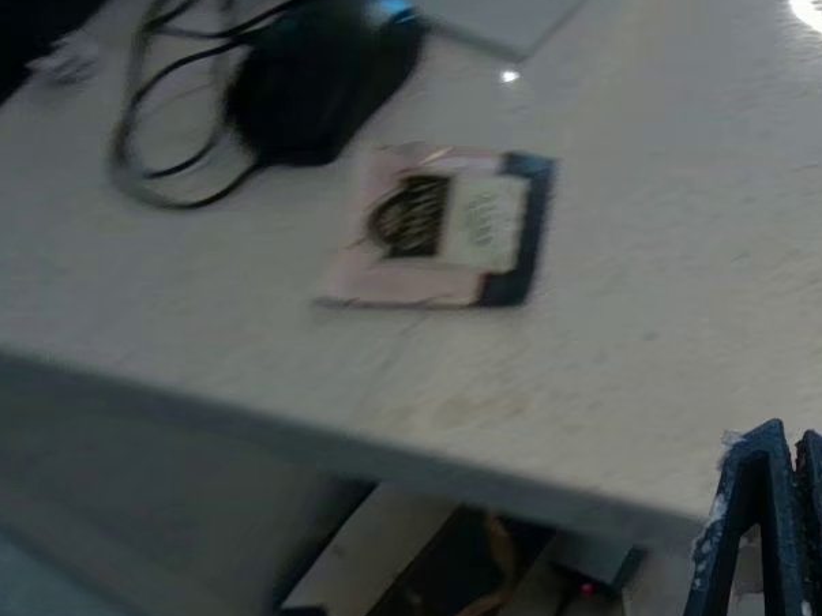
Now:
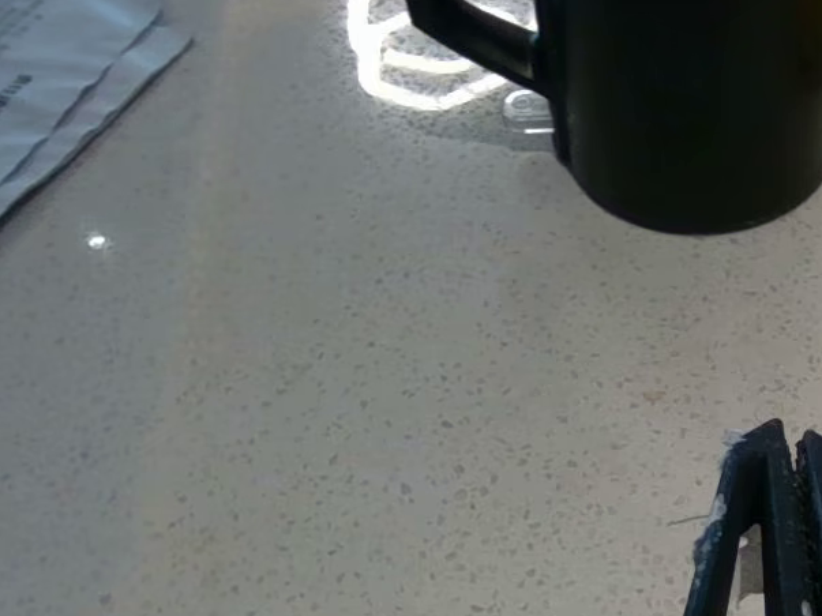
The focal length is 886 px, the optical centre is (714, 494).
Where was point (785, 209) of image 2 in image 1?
out of view
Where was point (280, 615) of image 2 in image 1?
out of view
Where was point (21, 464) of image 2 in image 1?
[690, 91]
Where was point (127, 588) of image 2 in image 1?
[759, 200]
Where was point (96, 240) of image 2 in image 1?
out of view
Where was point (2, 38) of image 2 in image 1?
out of view
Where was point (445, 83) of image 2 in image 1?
out of view
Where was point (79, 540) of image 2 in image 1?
[726, 156]
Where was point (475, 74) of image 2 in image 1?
out of view
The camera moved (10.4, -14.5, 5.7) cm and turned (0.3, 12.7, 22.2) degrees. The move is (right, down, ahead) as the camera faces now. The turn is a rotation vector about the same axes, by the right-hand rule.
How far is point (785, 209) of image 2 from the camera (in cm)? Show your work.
In image 1: out of view, so can't triangulate
Depth by eye ≈ 41.6 cm
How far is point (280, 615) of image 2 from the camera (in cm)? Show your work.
In image 1: out of view, so can't triangulate
Depth by eye ≈ 32.1 cm
